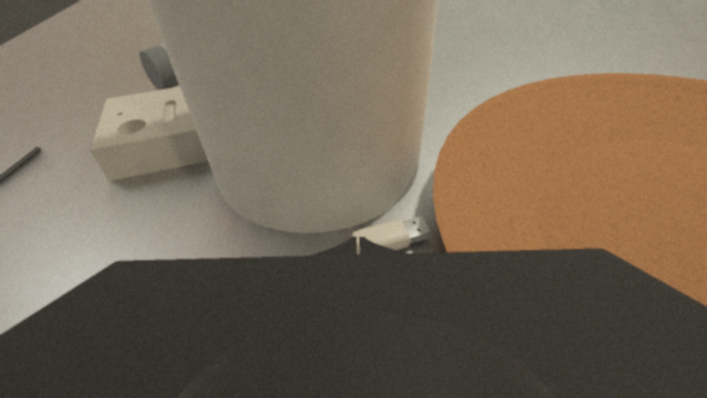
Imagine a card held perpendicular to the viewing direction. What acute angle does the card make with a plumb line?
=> 43°
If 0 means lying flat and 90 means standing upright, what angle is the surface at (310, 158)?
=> 89°
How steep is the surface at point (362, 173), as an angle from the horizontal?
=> 89°
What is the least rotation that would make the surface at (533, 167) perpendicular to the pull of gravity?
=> 17°
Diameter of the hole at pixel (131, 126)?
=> 0.7 inches
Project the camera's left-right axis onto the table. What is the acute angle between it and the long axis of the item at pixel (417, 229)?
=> 18°
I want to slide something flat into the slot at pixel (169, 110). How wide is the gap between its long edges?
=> 0.3 inches
